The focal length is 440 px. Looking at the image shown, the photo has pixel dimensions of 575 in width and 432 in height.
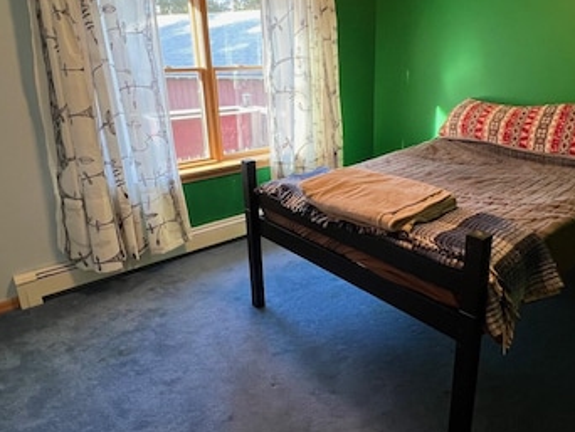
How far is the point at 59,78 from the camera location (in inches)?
92.8

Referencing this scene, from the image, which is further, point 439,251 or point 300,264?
point 300,264

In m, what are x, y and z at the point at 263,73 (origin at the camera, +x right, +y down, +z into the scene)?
(-0.15, -1.04, 3.18)

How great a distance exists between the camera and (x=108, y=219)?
2.62 m

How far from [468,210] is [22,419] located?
6.35 feet

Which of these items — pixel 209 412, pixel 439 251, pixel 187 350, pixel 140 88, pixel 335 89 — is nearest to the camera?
pixel 439 251

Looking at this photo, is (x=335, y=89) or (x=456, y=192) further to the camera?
(x=335, y=89)

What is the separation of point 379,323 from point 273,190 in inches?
34.2

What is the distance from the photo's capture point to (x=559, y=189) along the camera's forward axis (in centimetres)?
197

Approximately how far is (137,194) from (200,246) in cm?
64

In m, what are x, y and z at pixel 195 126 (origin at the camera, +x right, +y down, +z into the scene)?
(-0.61, -0.63, 3.16)

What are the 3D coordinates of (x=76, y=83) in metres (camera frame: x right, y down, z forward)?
(-1.06, -0.69, 2.39)

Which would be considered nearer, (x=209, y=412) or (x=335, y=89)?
(x=209, y=412)

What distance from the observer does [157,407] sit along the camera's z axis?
6.11 feet

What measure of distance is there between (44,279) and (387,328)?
6.27 feet

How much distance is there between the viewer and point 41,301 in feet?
8.73

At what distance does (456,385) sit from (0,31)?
2585 mm

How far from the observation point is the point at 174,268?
2995mm

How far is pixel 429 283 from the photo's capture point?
1.47m

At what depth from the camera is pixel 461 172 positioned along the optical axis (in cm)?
235

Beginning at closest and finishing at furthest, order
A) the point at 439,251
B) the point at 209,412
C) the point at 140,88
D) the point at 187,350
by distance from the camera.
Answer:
1. the point at 439,251
2. the point at 209,412
3. the point at 187,350
4. the point at 140,88

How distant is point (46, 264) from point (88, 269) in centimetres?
21

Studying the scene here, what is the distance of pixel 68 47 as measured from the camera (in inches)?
92.2
